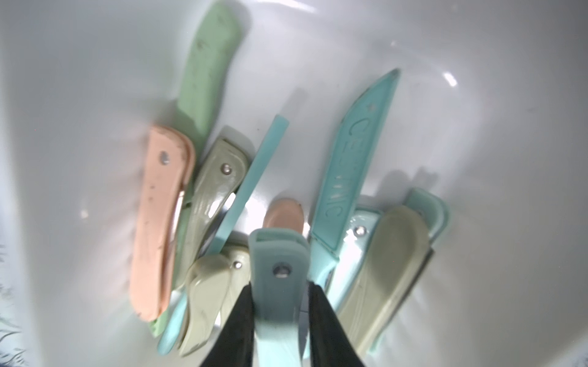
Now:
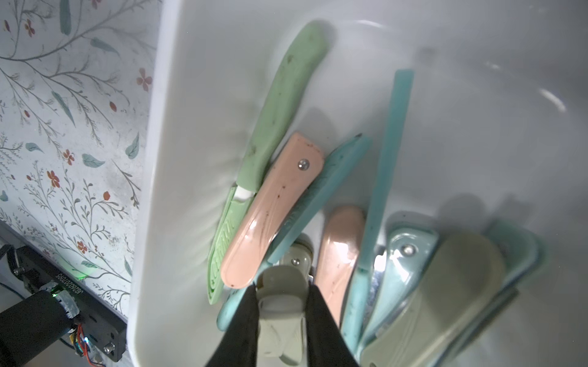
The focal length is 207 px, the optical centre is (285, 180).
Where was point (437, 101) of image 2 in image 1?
[359, 84]
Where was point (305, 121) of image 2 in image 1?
[232, 115]
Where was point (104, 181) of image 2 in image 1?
out of view
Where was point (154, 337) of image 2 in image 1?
out of view
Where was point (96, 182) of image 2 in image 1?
out of view
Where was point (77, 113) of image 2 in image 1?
out of view
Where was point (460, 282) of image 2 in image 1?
[396, 253]
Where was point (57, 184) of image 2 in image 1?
out of view
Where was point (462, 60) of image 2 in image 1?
[376, 42]
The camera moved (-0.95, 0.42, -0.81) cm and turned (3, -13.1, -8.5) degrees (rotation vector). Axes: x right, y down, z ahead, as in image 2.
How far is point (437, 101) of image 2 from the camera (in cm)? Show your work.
In image 1: (359, 84)
Lens distortion: small, but non-square pixels can throw off triangulation
Estimated depth: about 9.3 cm
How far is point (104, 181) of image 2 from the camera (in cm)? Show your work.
In image 1: out of view, so can't triangulate
Estimated depth: about 19.3 cm
